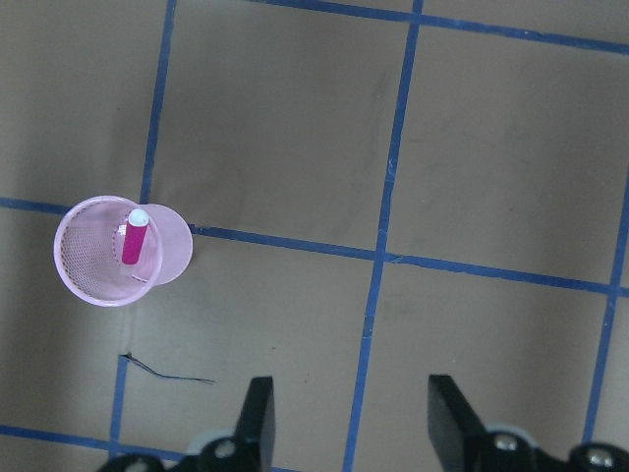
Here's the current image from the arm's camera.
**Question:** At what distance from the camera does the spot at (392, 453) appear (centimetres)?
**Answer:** About 47.1 centimeters.

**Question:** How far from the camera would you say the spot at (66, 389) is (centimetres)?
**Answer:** About 47.5 centimeters.

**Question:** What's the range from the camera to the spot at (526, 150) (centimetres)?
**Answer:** About 45.6 centimeters.

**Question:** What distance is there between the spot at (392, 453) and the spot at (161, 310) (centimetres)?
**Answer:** About 28.2 centimeters.

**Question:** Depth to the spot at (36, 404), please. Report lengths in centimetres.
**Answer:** About 47.6 centimeters.

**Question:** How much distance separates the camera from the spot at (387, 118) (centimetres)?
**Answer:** About 45.7 centimeters.

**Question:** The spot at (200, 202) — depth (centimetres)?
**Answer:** About 46.4 centimeters.

